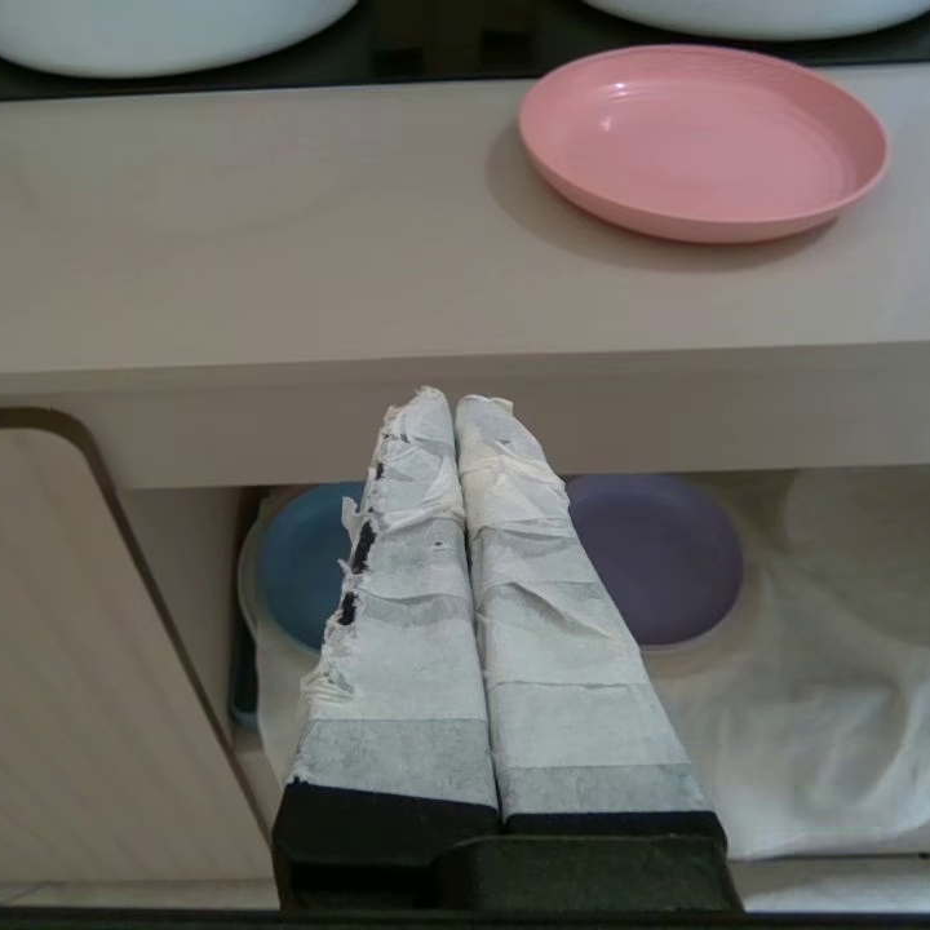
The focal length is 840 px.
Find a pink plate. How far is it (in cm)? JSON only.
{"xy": [705, 144], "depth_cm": 50.4}
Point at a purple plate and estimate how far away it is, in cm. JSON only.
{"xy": [654, 527], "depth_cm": 82.6}
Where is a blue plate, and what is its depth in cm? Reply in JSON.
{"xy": [309, 544], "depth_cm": 82.9}
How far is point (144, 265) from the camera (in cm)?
45.2
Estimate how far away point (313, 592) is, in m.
0.800
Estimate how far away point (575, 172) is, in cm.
47.9
